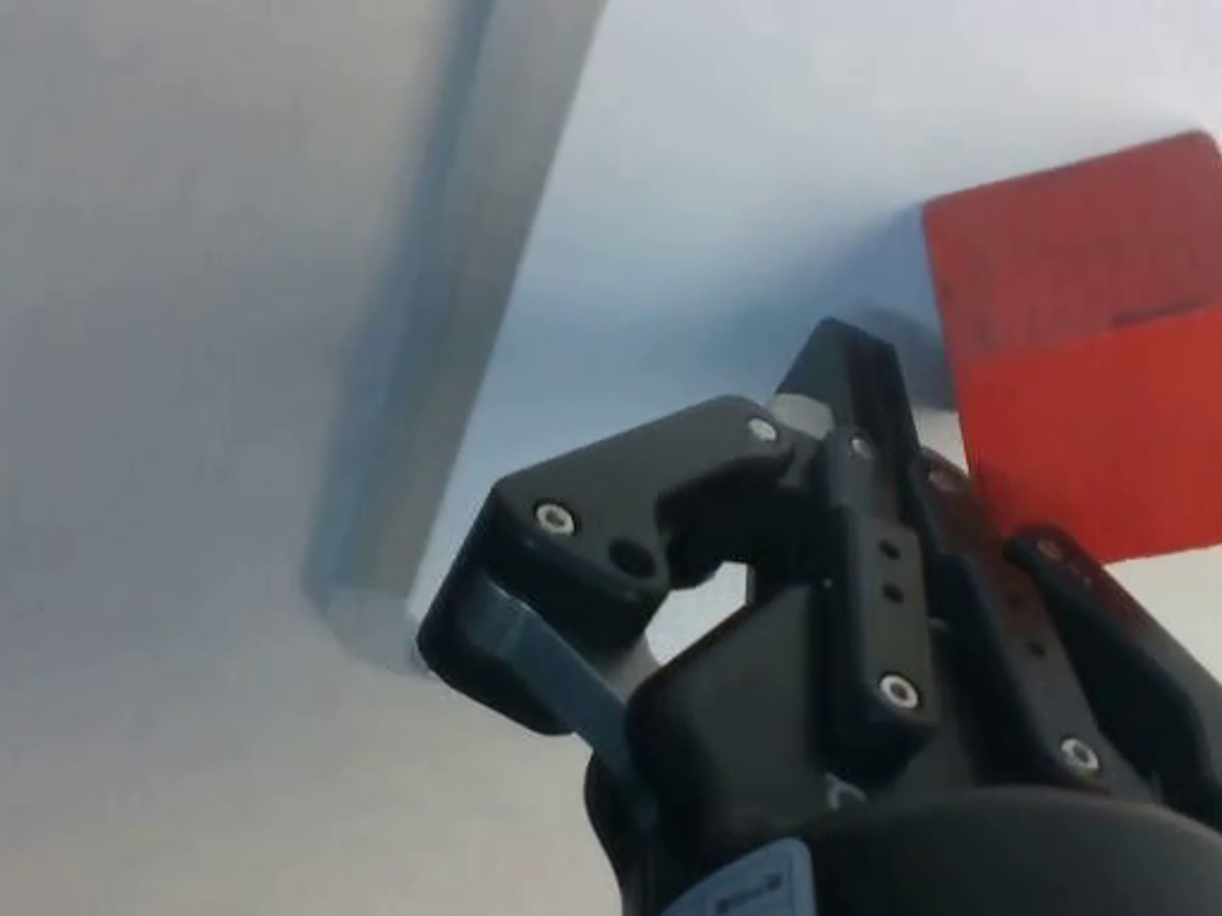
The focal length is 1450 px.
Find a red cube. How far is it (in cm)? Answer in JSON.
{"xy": [1110, 336], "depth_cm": 21.8}
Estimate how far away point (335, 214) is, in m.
0.273
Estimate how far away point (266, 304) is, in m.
0.287
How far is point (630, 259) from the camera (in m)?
0.276
